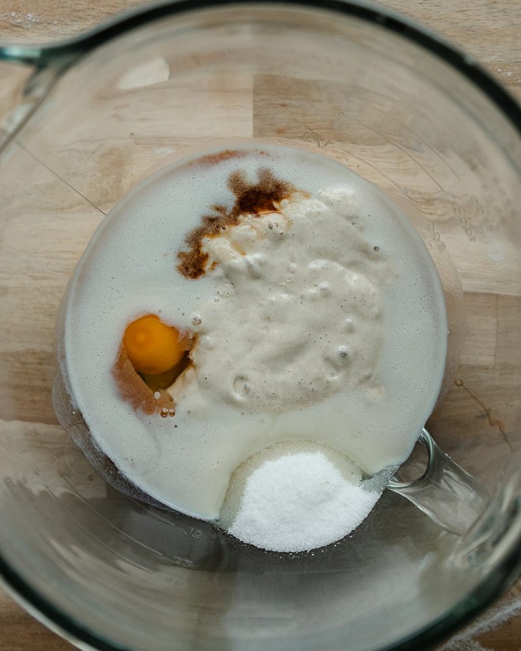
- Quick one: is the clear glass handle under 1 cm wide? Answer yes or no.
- no
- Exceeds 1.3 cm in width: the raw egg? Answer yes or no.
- yes
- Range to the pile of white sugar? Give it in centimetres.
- about 33.0 cm
